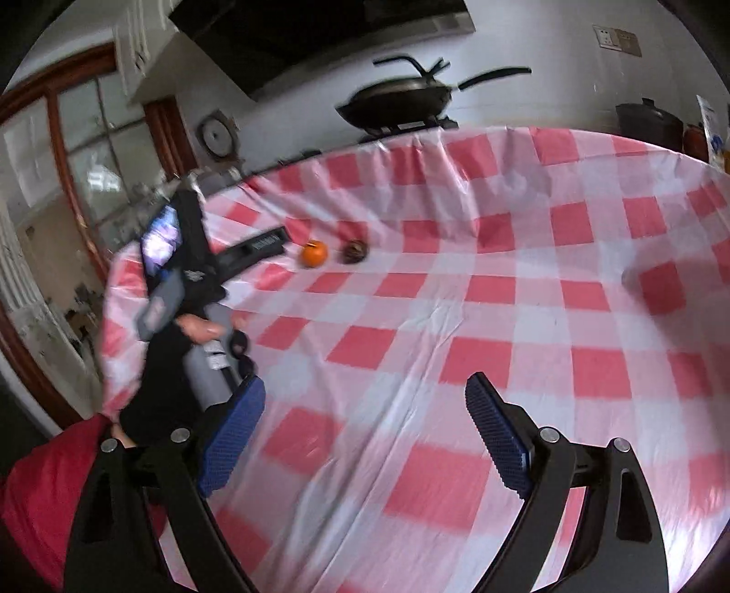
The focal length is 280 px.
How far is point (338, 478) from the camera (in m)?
0.167
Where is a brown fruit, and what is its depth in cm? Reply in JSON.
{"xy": [355, 251], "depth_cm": 43.2}
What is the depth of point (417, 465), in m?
0.162
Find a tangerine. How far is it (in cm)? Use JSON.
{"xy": [314, 253], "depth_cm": 44.8}
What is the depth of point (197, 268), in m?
0.181
